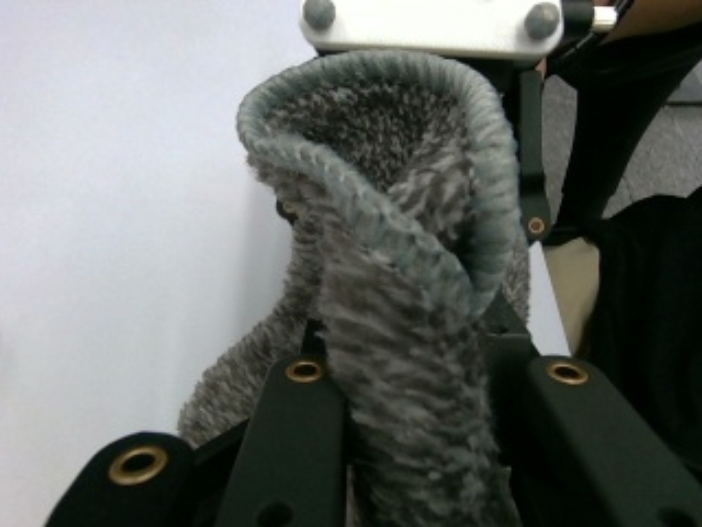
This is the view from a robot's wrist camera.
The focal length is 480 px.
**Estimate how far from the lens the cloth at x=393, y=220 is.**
7.1 centimetres.

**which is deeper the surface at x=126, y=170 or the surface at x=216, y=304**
The surface at x=126, y=170.

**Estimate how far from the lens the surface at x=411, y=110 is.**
9.4 centimetres.

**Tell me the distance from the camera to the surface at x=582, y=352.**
36.4 centimetres.

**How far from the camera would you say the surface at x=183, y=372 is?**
26.6 centimetres.

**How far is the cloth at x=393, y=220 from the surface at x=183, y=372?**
22.8 centimetres.

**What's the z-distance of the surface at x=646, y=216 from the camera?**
43.1 centimetres.

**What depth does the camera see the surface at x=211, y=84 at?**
36.8 centimetres.

